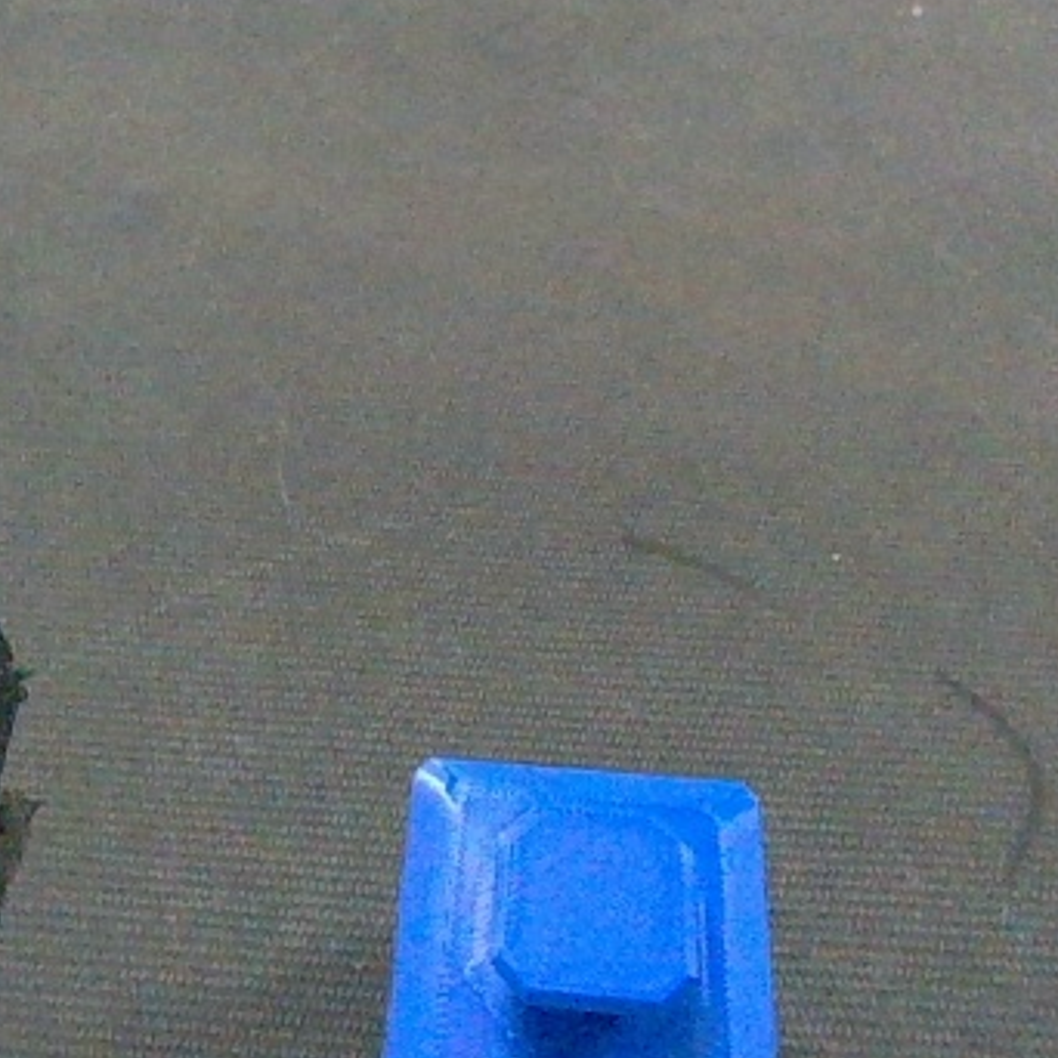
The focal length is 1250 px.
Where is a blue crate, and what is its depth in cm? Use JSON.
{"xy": [586, 966], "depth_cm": 13.0}
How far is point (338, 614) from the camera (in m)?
0.26
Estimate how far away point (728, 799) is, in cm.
15.6
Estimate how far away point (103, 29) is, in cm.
42.2
